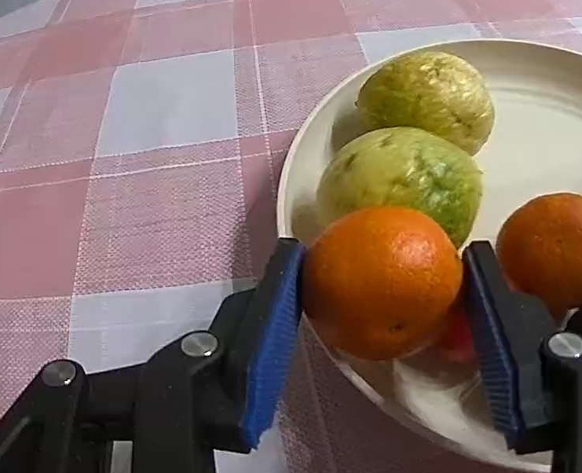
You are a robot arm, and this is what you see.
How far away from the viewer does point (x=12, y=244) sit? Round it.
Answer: 19 cm
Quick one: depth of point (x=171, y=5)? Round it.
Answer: 30 cm
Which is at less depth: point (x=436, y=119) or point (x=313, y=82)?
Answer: point (x=436, y=119)
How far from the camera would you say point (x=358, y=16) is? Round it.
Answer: 28 cm
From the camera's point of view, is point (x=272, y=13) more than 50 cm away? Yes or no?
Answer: no
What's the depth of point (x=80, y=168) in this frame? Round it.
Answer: 22 cm
